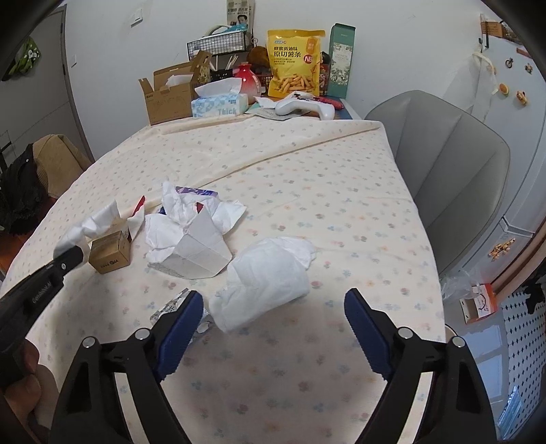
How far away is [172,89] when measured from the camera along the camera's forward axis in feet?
1.463

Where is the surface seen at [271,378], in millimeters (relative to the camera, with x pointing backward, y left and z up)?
(-127, 1, -105)

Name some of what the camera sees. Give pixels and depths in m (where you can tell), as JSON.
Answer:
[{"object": "white fridge", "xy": [519, 120]}, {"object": "grey chair", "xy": [444, 164], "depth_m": 0.394}]

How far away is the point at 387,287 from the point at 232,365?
5.96 inches

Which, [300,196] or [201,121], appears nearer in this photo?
[300,196]

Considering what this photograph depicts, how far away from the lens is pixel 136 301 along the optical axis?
0.534ft

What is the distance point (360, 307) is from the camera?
0.288 ft

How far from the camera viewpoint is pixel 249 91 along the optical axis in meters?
0.525

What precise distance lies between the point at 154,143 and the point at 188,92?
0.213 m

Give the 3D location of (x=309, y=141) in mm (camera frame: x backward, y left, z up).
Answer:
(-347, -65, 167)

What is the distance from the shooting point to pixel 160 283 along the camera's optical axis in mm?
178

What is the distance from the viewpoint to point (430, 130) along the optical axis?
0.411 metres

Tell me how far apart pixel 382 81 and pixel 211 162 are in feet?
2.957

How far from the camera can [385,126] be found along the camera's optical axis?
49.9 cm

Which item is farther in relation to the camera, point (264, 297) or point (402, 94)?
point (402, 94)

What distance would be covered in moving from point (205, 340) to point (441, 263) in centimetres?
50.8

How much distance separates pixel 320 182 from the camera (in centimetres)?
28.0

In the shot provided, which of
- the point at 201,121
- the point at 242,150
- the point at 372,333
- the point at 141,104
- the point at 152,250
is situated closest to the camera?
the point at 372,333
